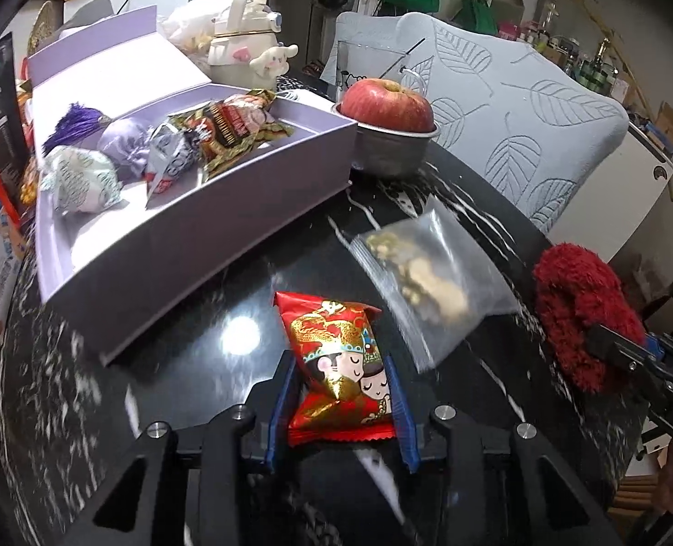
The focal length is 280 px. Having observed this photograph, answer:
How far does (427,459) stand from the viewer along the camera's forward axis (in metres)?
0.061

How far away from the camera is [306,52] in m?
2.304

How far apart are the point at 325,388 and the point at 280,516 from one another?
65 millimetres

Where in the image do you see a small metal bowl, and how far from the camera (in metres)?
[393,153], 0.206 metres

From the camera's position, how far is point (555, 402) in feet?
0.407

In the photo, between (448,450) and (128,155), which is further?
(128,155)

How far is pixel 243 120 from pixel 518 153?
0.367m

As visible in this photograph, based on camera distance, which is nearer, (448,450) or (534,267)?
(448,450)

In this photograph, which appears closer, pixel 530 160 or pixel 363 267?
pixel 363 267

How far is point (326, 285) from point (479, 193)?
0.204 meters

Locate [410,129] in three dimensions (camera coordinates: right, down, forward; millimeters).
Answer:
(56, -110, 191)

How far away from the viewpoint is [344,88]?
0.926 feet

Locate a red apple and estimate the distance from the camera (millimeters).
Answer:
(387, 105), 181 millimeters

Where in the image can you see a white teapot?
[244, 45]

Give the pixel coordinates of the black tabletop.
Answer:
[231, 306]

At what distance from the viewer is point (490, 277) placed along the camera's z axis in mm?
140

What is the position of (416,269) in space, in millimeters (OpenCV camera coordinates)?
(45, -2, 156)

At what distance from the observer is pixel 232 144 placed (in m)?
0.202

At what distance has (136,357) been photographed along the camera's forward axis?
0.118 metres

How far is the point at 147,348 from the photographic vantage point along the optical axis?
123 mm

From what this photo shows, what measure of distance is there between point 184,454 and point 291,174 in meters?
0.154
